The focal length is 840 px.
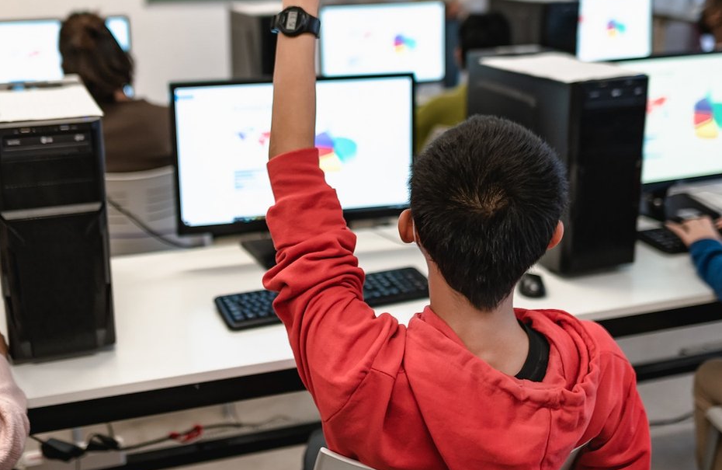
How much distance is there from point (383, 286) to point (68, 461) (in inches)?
30.0

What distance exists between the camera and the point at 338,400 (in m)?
0.93

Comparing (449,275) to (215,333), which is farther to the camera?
(215,333)

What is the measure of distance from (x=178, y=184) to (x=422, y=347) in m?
0.99

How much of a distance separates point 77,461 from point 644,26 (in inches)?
114

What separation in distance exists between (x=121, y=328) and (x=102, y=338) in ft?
0.36

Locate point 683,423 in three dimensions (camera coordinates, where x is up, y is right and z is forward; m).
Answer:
(-0.56, 0.97, 2.65)

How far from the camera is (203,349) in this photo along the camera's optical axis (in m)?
1.54

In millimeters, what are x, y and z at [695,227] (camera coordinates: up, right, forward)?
(21, 762, 1969)

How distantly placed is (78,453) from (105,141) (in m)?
0.84

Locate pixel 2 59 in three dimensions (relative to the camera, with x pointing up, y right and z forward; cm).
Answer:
(69, -140, 316)

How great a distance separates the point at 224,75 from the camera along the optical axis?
5.02m

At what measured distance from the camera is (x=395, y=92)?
1910 mm

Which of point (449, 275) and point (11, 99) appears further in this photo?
point (11, 99)

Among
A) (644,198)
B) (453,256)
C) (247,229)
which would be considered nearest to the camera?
(453,256)

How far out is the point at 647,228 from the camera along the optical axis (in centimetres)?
218

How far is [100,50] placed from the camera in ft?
7.73

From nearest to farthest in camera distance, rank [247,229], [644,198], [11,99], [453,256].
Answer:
[453,256] → [11,99] → [247,229] → [644,198]

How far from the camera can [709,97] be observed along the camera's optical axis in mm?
2194

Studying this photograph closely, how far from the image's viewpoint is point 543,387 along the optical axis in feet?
3.13

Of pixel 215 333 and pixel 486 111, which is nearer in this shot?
pixel 215 333

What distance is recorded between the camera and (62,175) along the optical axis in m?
1.38

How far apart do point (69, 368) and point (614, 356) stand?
918 mm
